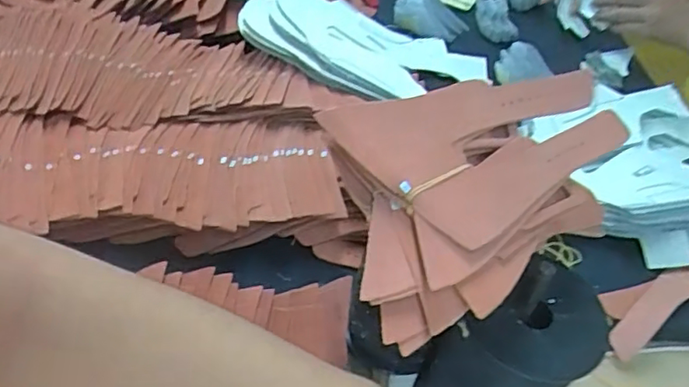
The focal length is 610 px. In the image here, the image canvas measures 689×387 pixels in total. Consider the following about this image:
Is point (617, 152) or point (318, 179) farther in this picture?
point (617, 152)

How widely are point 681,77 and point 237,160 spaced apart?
2.900 ft

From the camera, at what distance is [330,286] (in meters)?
0.56

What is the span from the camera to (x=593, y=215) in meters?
0.41

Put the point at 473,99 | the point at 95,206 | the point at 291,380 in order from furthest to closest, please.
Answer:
the point at 95,206 → the point at 473,99 → the point at 291,380

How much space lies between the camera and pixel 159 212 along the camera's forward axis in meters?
0.55

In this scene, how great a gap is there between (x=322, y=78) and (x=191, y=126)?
0.16m

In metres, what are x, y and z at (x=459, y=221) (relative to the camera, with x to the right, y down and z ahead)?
(0.071, 0.017, 0.374)

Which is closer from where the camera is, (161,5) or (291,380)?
(291,380)

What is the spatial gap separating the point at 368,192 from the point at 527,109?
12.5 centimetres

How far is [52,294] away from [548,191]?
0.28m

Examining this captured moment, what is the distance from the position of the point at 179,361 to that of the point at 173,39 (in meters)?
0.56

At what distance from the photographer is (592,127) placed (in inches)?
15.83

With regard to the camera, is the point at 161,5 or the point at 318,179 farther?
the point at 161,5

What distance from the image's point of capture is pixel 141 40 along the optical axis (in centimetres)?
74.8

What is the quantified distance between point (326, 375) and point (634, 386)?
0.39 metres

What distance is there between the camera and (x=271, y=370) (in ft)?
1.02

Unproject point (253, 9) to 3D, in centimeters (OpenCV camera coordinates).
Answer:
(-11.2, -22.8, 75.2)

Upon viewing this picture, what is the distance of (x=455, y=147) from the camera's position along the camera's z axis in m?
0.41

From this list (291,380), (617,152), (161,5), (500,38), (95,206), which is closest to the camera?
(291,380)

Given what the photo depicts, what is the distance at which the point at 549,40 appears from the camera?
980mm

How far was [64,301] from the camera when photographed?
258 mm

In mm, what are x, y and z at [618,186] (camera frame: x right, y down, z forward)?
(300, -7, 665)
